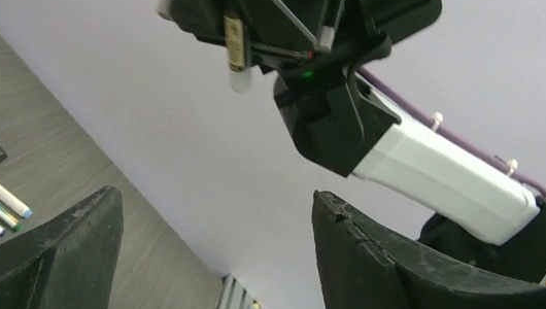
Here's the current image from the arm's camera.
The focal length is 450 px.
- Need depth of the surface at [11, 189] from the camera. Roughly is fine.
- 525 millimetres
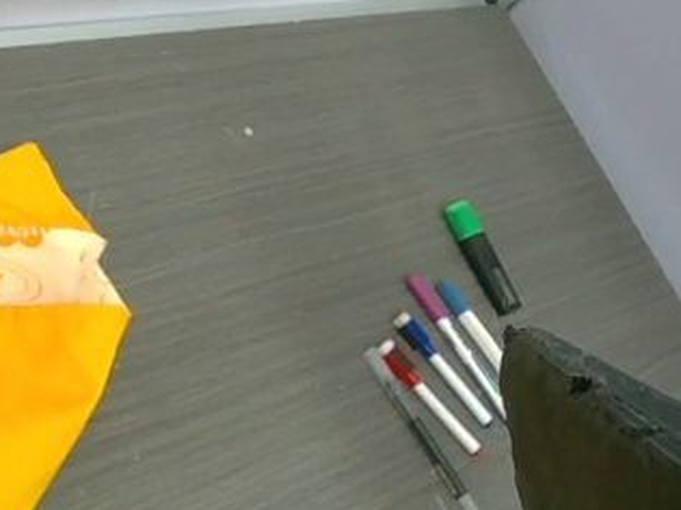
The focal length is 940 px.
- Need depth of the surface at [476, 310] from the camera. Roughly is fine.
- 812 millimetres
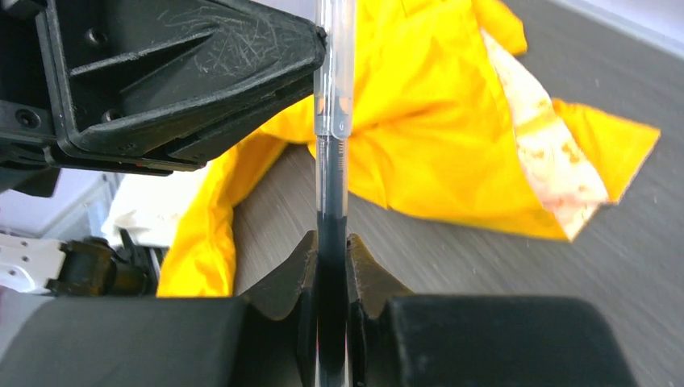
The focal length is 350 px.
- Need depth of the surface at [535, 274] from the camera. Roughly is fine.
- 359 millimetres
